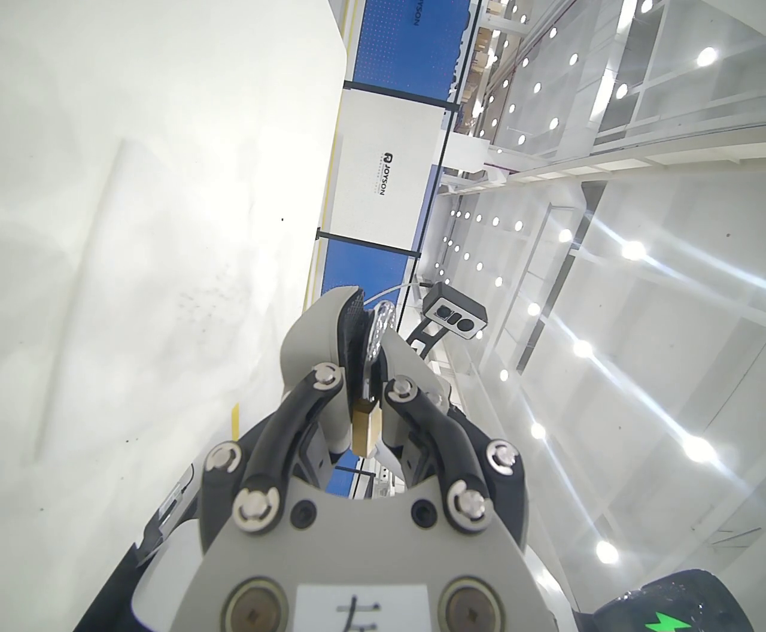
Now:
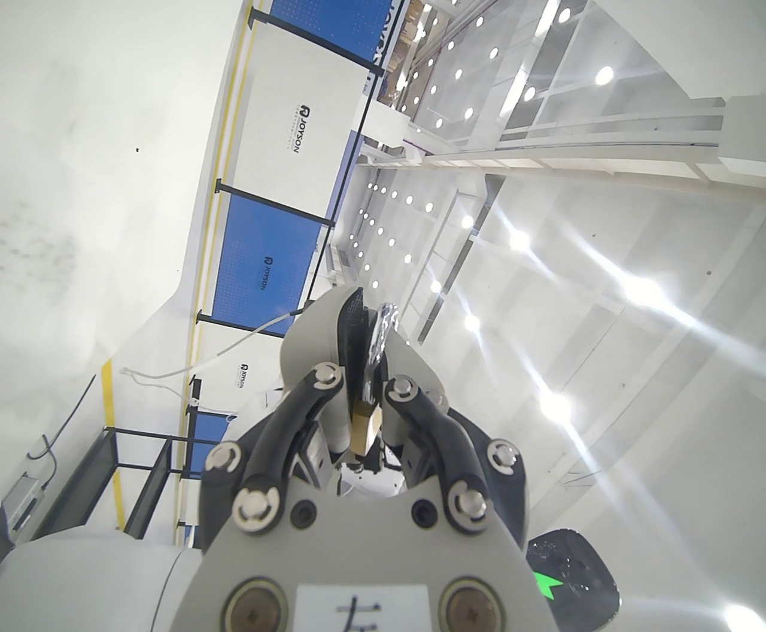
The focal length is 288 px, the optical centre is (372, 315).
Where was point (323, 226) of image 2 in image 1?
[409, 258]
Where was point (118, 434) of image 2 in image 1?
hidden
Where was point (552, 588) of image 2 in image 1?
[677, 629]
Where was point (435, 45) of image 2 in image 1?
[509, 65]
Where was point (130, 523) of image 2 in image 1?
hidden
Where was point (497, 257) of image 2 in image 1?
[607, 271]
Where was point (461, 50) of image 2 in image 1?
[537, 64]
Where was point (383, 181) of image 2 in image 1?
[466, 207]
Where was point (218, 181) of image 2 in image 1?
[318, 229]
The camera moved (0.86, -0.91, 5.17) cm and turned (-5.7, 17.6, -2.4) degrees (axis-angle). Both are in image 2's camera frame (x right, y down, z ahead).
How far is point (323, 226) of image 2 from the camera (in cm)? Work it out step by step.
Match in image 1: (409, 258)
Lens distortion: small
With the camera's turn undone = (409, 258) rotated by (5.7, -17.6, 2.4) degrees = (323, 227)
Parallax in y = 227 − 226 = 1 px, too small to triangulate
Estimated depth ≈ 305.8 cm
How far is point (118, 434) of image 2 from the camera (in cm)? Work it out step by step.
Match in image 1: hidden, so can't triangulate
Estimated depth ≈ 187.3 cm
